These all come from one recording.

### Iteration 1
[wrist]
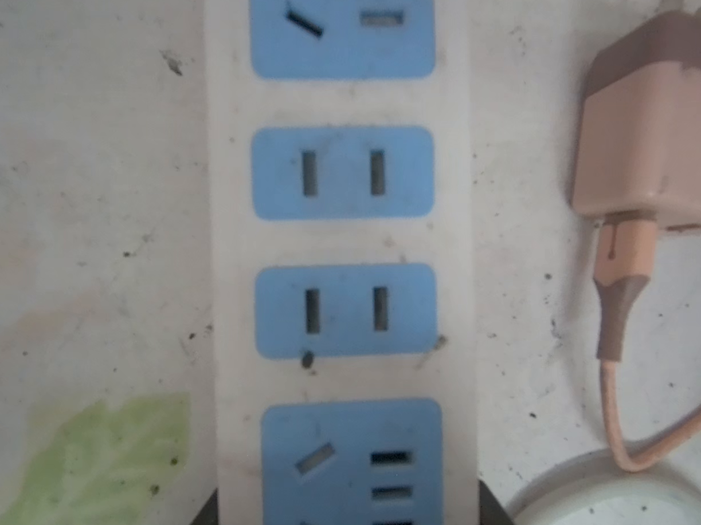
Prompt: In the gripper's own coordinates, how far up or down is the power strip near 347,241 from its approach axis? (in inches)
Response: 2.5 up

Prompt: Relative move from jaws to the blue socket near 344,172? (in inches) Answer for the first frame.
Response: 0.0 to the left, 2.9 up, 0.5 forward


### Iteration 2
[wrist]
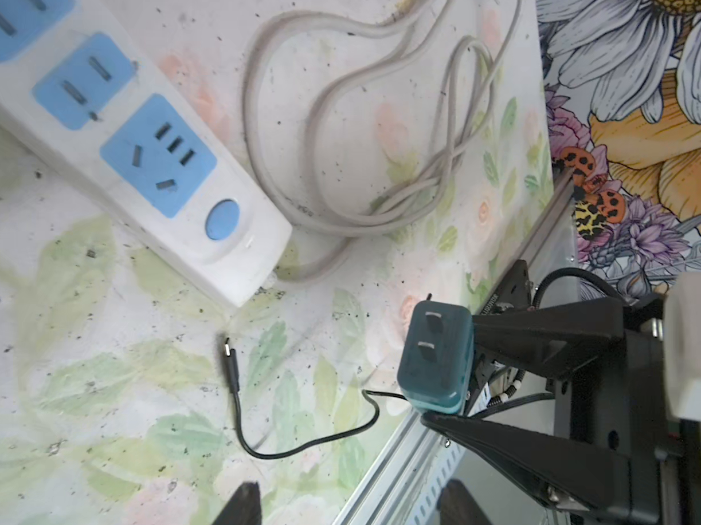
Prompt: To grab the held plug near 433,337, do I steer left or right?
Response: right

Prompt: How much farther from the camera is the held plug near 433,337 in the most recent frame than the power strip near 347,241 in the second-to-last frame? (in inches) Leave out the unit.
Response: 3.8


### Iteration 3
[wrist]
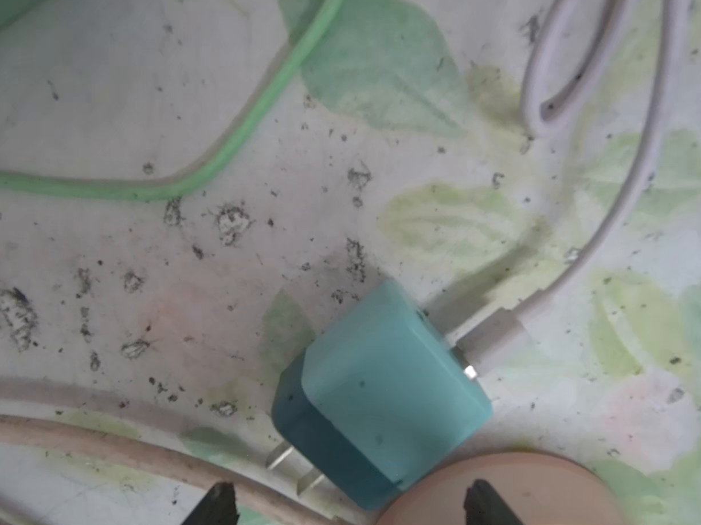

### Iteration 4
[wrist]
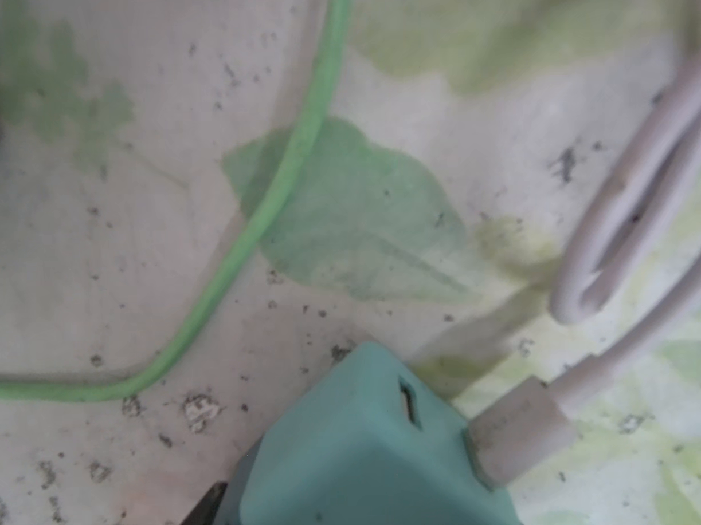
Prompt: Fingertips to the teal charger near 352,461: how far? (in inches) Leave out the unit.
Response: 1.5

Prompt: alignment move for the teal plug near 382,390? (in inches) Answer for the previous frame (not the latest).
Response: 0.3 to the right, 0.9 up

